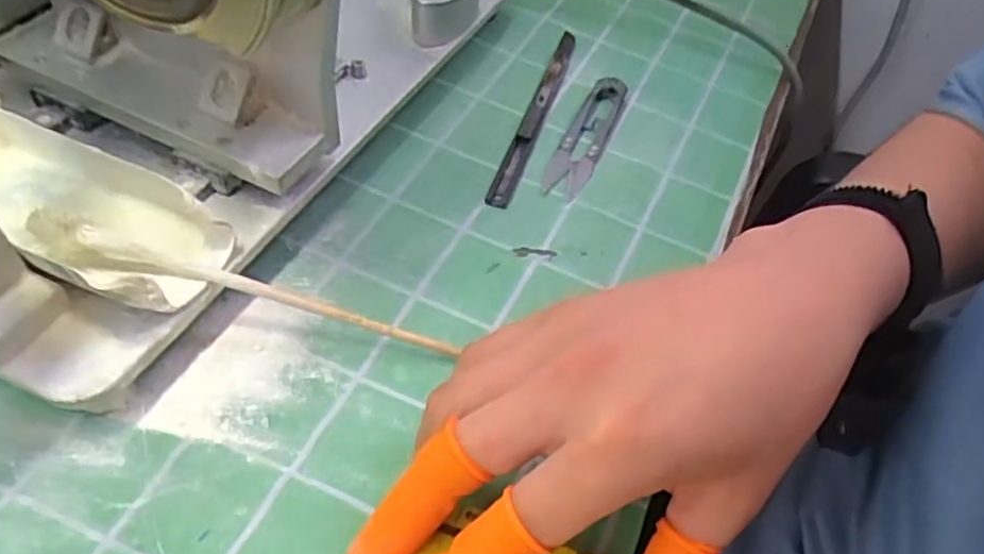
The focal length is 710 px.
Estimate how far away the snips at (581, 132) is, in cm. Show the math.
Edge pixels: (608, 77), (548, 193)
True size across the view ≈ 7.3 cm
Size in pixels = √((608 - 548)² + (193 - 77)²) = 131 px
Depth = focal length × true size / size in pixels = 710 × 7.3 / 131 = 39.6 cm
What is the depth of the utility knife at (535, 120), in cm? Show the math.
Edge pixels: (573, 36), (493, 208)
True size across the view ≈ 10.8 cm
Size in pixels = √((573 - 493)² + (208 - 36)²) = 190 px
Depth = focal length × true size / size in pixels = 710 × 10.8 / 190 = 40.4 cm
